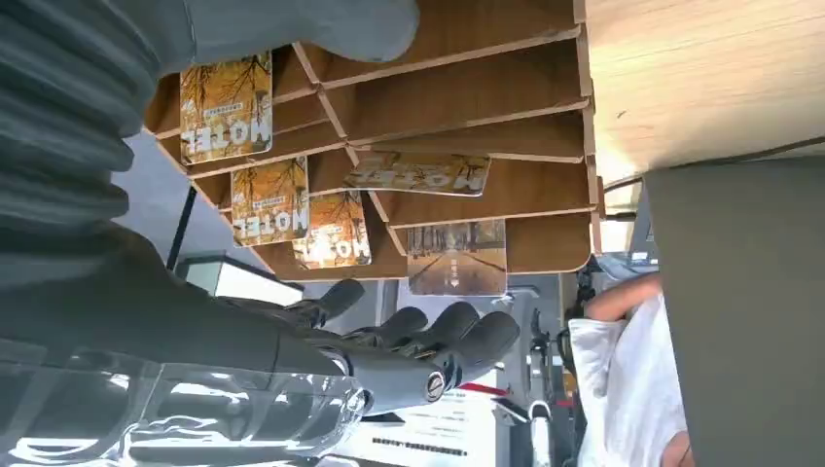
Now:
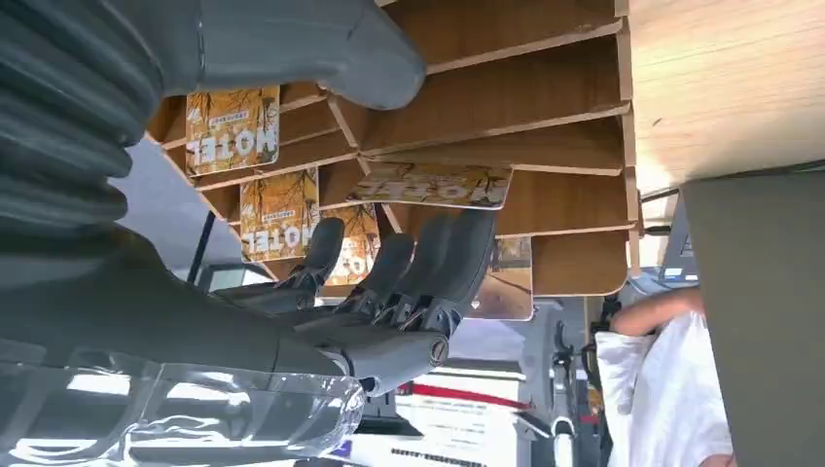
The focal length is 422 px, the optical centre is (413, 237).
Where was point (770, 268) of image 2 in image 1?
[720, 249]
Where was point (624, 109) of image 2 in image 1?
[584, 104]
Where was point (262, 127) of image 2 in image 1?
[255, 118]
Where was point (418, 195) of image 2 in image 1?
[407, 183]
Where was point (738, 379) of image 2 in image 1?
[691, 348]
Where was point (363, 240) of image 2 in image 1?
[349, 225]
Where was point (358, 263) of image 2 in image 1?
[344, 246]
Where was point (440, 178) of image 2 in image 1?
[425, 167]
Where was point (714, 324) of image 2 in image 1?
[671, 300]
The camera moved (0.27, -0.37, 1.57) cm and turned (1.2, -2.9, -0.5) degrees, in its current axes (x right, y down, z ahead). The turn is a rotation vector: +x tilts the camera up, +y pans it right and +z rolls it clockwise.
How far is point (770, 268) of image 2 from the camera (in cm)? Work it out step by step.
In image 1: (720, 249)
Lens distortion: small
Without the rotation = (720, 249) rotated by (-1.2, 2.9, 0.5) degrees = (754, 261)
Disparity in x = 754 - 770 = -16 px
Pixels from centre = 754 - 413 = 341 px
Depth = (focal length * move right - pixels from centre * move ahead) / disparity = (422 * 0.27 - 341 * 1.57) / (-16) = (113.94 - 535.37) / (-16) = -421.43 / (-16) = 26.3 cm
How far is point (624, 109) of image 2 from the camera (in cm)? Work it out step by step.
In image 1: (584, 104)
Lens distortion: small
Without the rotation = (584, 104) rotated by (-1.2, 2.9, 0.5) degrees = (609, 112)
Disparity in x = 609 - 624 = -15 px
Pixels from centre = 609 - 413 = 196 px
Depth = (focal length * move right - pixels from centre * move ahead) / disparity = (422 * 0.27 - 196 * 1.57) / (-15) = (113.94 - 307.72) / (-15) = -193.78 / (-15) = 12.9 cm
